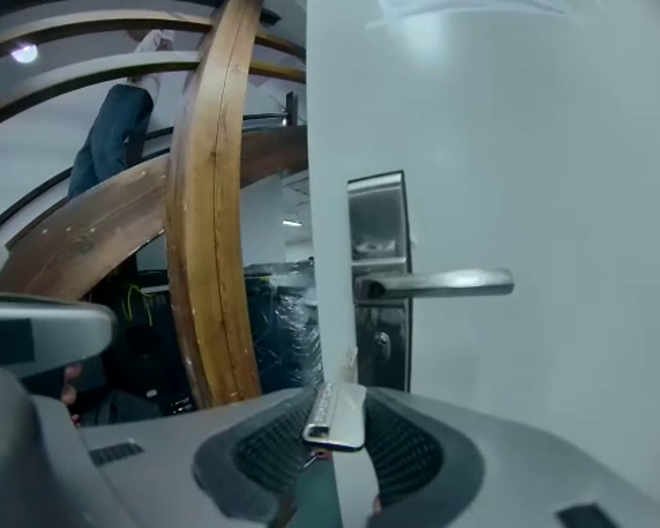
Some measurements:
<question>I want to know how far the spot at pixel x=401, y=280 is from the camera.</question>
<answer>15.2 cm.</answer>
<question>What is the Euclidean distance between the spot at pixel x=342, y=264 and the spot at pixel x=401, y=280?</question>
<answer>11.0 cm.</answer>
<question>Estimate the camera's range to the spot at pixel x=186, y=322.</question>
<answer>40.0 cm.</answer>
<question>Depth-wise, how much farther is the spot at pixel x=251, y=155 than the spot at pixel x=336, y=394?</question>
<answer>60.7 cm.</answer>
